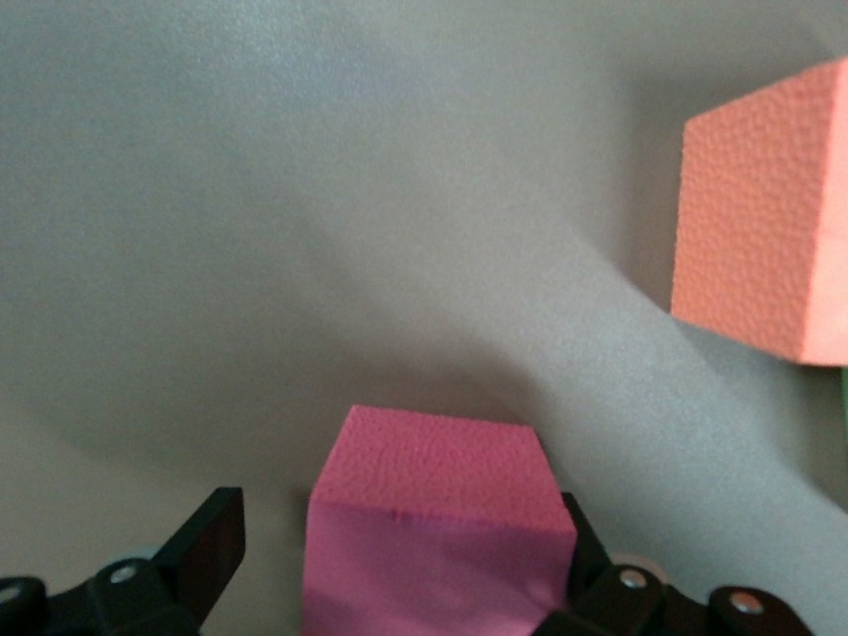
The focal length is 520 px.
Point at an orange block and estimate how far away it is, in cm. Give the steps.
Position in the image: (770, 224)
Endpoints: (759, 90), (759, 349)
Apparent size = 349 - 90 = 259 px
True size: about 5.9 cm
Depth = focal length * true size / apparent size = 520 * 5.9 / 259 = 11.8 cm
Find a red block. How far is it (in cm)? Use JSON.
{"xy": [436, 512], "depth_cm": 11.2}
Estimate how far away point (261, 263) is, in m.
0.16
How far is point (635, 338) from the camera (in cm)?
16.2
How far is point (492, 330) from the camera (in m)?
0.16
